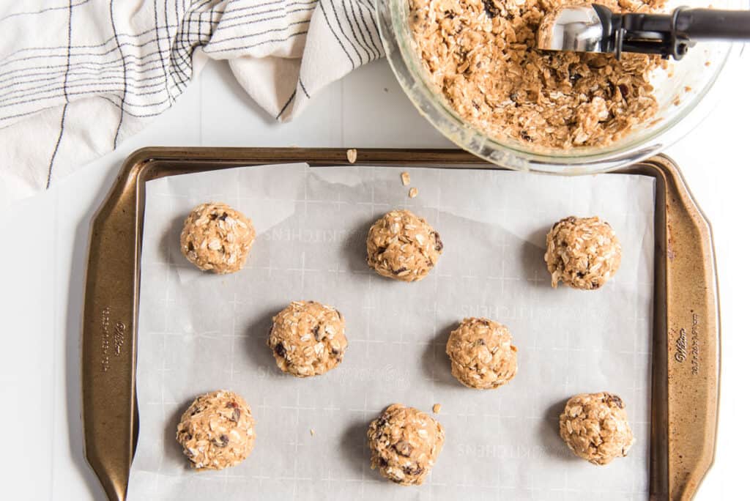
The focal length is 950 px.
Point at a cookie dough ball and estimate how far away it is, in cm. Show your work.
Pixel: (405, 444)
Endpoints: (403, 406), (406, 484)
Size in the image = √((406 - 403)² + (484 - 406)²) = 78 px
Actual size ≈ 5.0 cm
Depth = focal length · actual size / size in the image = 950 · 5.0 / 78 = 60.9 cm
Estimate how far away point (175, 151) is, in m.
0.623
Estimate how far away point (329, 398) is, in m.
0.630
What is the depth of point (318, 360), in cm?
60.9
